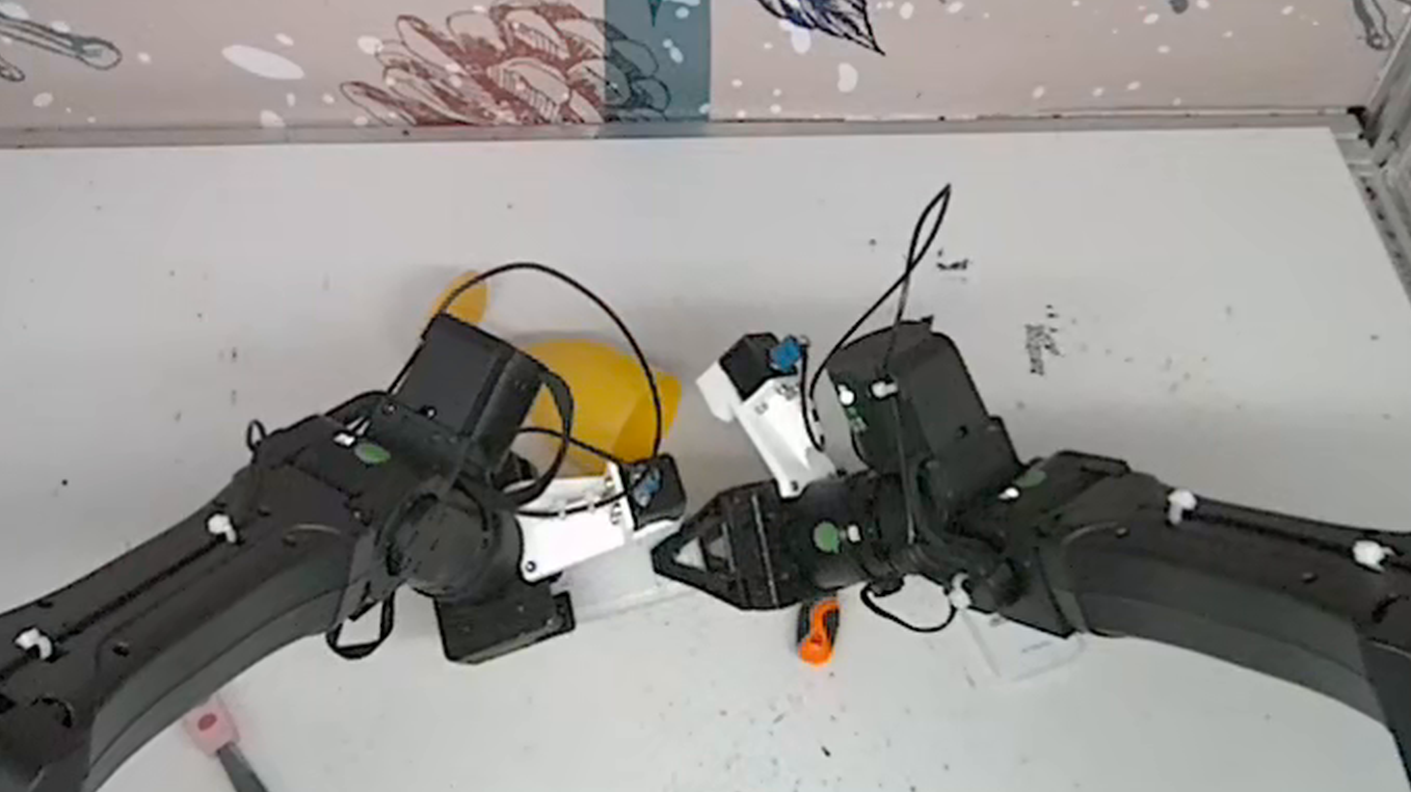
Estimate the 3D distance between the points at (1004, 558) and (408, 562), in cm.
26.8
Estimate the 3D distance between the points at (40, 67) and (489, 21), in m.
0.37
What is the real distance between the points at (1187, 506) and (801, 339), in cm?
25.9
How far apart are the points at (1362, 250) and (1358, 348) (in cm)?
11.0
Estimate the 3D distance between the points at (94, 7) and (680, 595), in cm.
67.5
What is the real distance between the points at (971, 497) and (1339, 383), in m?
0.48
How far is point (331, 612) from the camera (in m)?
0.61
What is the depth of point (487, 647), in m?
0.79
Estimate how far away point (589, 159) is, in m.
1.26
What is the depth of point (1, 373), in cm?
108.7
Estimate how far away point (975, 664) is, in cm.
93.8
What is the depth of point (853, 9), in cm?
121.0
